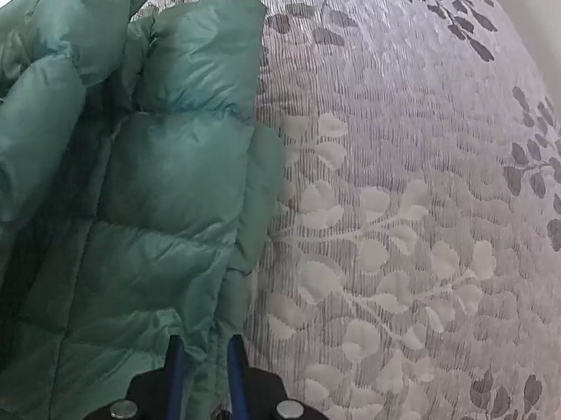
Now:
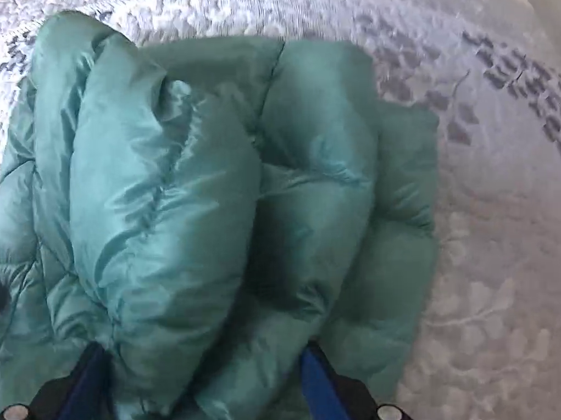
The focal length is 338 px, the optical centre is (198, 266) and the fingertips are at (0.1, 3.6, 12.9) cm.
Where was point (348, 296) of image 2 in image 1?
[125, 199]
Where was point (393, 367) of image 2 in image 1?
[208, 277]
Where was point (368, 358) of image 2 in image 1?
[163, 267]
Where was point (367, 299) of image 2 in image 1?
[152, 198]
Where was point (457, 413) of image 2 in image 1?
[367, 351]
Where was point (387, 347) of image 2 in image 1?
[190, 254]
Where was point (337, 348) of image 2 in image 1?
[120, 261]
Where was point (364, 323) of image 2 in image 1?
[152, 227]
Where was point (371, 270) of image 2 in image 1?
[153, 164]
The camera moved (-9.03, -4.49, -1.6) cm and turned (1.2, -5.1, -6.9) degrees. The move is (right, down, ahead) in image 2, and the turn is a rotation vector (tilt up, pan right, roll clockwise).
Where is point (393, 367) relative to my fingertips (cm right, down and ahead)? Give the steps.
Match in image 1: (208, 277)
Lens distortion: too large to triangulate
Depth: about 15.3 cm
Right of the camera: about 10.4 cm
Down from the camera: about 5.4 cm
Offset = (right, down, depth) - fingertips = (10.4, 5.4, 15.3) - (0.1, 3.6, 12.9) = (10.3, 1.8, 2.4) cm
Would the fingertips close on that exact spot? no
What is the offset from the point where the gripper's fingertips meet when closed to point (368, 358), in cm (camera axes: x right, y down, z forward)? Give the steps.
Match in image 1: (163, 267)
Lens distortion: too large to triangulate
Depth: about 15.2 cm
Right of the camera: about 8.7 cm
Down from the camera: about 4.7 cm
Offset = (right, down, depth) - fingertips = (8.7, 4.7, 15.2) - (0.1, 3.6, 12.9) = (8.6, 1.1, 2.3) cm
Would the fingertips close on that exact spot? no
